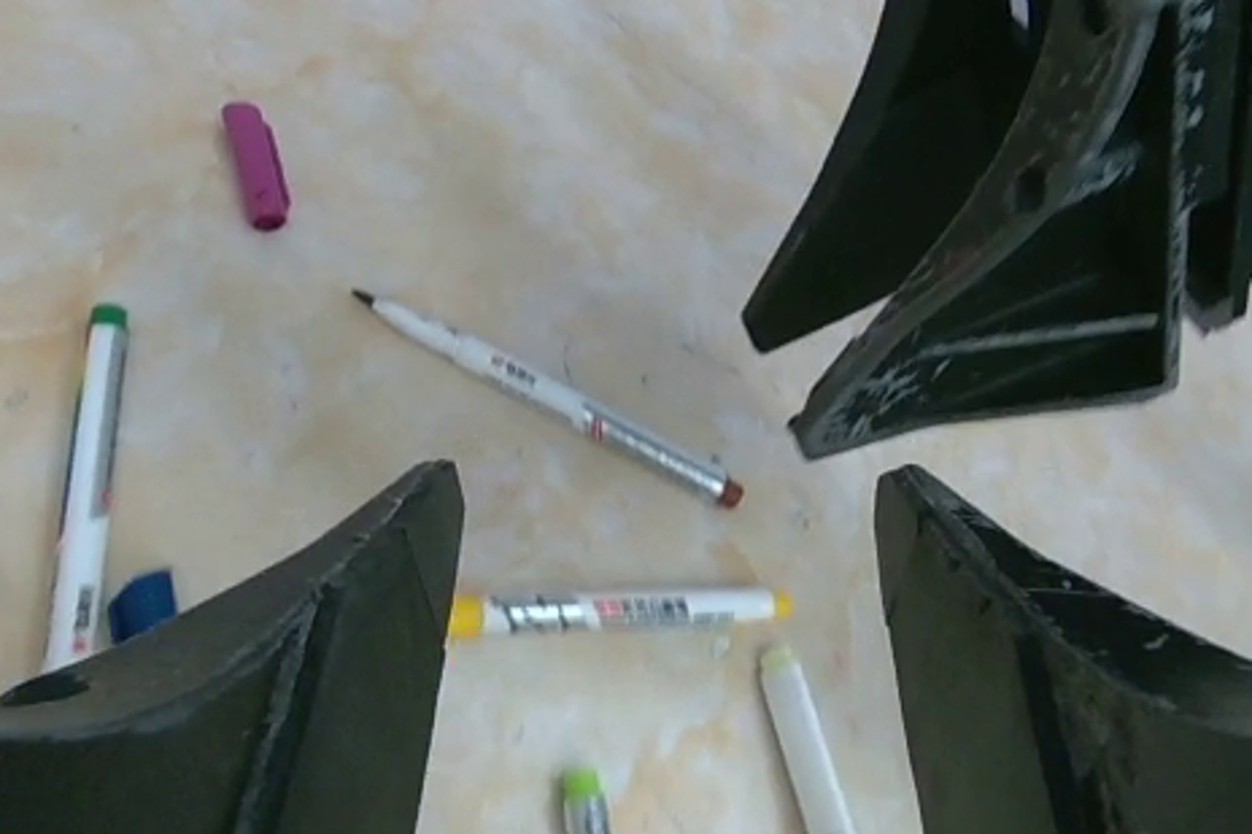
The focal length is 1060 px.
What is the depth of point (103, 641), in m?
0.240
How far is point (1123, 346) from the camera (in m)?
0.220
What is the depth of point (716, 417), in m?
0.361
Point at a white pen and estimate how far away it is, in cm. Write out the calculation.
Location: (462, 349)
Edges: (355, 294), (739, 497)
Apparent size = √((739 − 355)² + (497 − 294)²) = 434 px
Actual size ≈ 13.4 cm
Distance from the camera = focal length × actual size / apparent size = 1060 × 13.4 / 434 = 32.7 cm
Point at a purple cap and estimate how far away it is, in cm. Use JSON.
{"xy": [246, 128], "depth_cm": 31.9}
